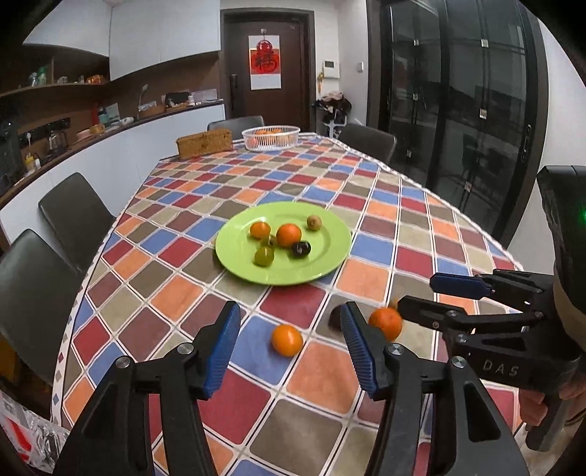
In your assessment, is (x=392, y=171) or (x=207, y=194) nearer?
(x=207, y=194)

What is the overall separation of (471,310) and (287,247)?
1.002 feet

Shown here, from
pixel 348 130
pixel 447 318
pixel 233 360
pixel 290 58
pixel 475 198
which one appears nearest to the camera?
pixel 447 318

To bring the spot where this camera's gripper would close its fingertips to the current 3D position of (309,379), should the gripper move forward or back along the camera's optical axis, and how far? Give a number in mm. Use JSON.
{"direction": "forward", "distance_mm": 67}

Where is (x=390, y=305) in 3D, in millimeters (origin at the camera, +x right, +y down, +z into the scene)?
(119, 67, 244)

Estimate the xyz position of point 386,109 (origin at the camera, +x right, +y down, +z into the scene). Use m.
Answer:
(0.859, -1.242, 1.592)

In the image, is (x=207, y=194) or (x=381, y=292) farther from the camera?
(x=207, y=194)

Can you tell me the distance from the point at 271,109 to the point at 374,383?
2566 mm

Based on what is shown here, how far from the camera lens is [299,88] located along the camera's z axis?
6.624 ft

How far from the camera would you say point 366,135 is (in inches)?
31.83

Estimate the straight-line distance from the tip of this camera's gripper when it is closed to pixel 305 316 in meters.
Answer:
0.14

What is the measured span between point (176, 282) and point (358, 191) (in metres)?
0.45

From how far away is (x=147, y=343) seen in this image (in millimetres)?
223

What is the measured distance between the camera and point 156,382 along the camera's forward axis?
0.06m

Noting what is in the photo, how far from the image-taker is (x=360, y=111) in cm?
177.1

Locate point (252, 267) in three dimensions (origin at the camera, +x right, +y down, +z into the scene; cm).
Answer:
(-5.2, 2.6, 31.1)

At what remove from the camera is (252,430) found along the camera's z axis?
15.5cm

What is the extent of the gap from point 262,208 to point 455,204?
1.42 meters

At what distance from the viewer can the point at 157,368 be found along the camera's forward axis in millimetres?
67

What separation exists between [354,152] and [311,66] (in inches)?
68.52

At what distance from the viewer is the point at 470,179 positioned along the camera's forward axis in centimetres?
103.3

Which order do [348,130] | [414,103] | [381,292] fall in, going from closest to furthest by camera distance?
[381,292], [348,130], [414,103]

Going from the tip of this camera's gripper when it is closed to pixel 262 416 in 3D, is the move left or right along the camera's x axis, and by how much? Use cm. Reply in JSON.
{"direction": "left", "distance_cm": 2.6}

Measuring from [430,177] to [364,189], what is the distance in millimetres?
1213

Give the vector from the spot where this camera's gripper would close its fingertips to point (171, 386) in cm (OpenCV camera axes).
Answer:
(-3.8, 1.0, -7.5)

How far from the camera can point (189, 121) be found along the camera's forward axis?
5.076 ft

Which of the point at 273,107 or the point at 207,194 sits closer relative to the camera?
the point at 207,194
